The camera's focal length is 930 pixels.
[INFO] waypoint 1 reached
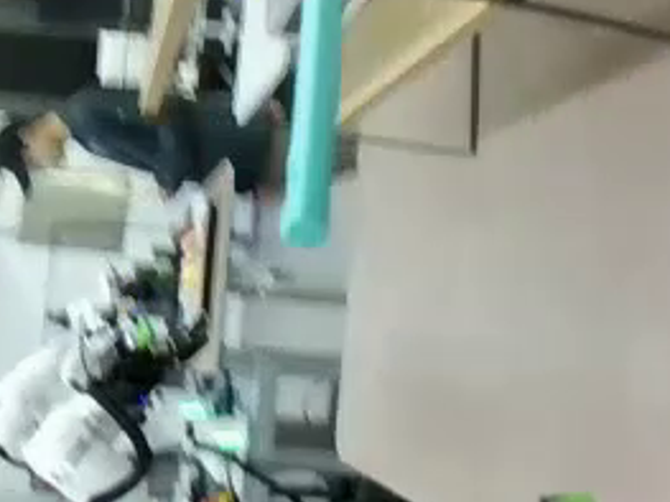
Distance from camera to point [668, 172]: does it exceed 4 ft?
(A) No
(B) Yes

A

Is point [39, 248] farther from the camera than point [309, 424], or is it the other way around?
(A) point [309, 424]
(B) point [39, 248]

B

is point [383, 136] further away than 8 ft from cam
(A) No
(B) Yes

A

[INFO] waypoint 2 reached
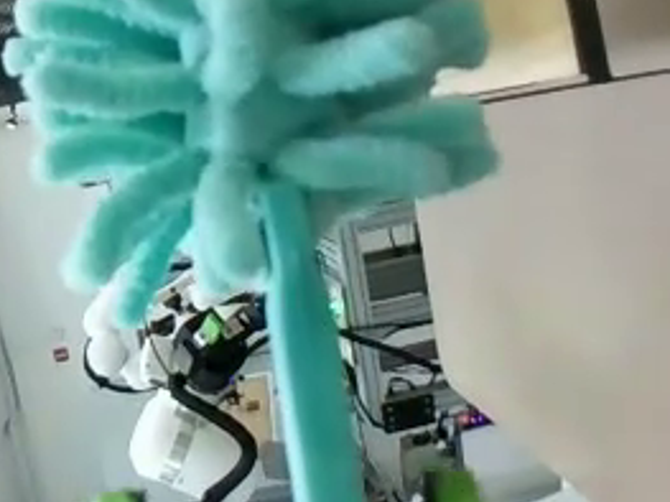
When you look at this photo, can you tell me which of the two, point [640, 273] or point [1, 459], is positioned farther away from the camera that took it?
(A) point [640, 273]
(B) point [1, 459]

B

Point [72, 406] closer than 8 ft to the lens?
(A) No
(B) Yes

A

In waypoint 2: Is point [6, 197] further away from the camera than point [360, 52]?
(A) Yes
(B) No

A

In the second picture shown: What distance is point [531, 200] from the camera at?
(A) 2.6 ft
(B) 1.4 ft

A

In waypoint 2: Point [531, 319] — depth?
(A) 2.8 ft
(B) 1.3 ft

A

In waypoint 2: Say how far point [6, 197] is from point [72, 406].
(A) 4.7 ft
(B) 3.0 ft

A

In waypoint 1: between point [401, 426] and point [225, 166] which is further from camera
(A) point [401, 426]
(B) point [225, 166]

B

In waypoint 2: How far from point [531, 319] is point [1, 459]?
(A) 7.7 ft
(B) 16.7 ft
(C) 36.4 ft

B

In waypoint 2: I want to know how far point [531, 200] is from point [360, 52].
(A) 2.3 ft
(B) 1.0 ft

A

